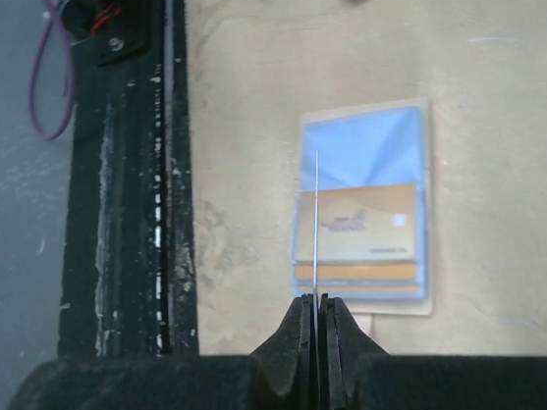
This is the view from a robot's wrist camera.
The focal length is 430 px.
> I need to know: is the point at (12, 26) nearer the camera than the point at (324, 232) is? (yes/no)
no
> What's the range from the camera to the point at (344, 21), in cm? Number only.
36.8
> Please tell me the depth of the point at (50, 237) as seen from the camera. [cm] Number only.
45.6
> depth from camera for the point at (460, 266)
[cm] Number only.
27.1
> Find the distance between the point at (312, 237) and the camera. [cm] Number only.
30.7
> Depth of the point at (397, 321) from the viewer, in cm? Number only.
28.2
